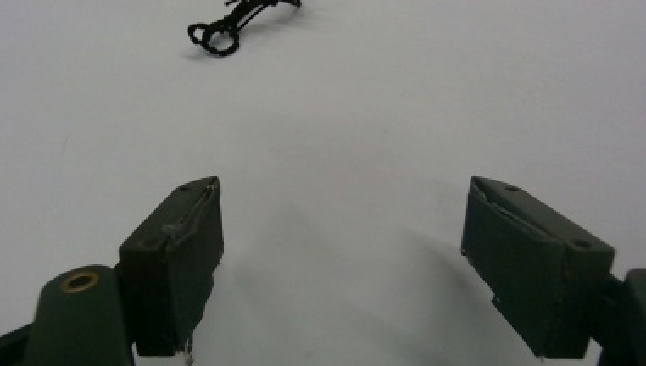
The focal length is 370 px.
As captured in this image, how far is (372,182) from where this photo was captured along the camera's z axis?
0.434 feet

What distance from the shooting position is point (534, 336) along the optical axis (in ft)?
0.236

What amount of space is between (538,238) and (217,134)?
11.5 centimetres

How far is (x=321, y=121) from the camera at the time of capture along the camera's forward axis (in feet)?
0.489

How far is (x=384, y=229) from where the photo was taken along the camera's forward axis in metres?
0.122

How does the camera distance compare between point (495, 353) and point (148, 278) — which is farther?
point (495, 353)

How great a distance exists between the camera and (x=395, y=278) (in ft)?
0.370

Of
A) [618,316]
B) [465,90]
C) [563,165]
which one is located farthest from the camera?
[465,90]

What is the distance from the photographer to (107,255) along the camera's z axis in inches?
4.56

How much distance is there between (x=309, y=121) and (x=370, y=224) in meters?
0.051

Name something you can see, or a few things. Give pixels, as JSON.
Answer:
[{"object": "cord", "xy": [241, 16]}]

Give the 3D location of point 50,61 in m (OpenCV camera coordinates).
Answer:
(-0.132, -0.059, 0.172)

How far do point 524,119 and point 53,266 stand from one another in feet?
0.586

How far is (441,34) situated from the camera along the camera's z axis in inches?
7.21

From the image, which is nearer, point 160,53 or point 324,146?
point 324,146

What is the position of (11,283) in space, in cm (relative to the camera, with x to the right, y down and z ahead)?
(-9.7, 3.1, 11.1)

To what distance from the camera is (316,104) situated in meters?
0.155

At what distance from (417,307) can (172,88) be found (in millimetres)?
133
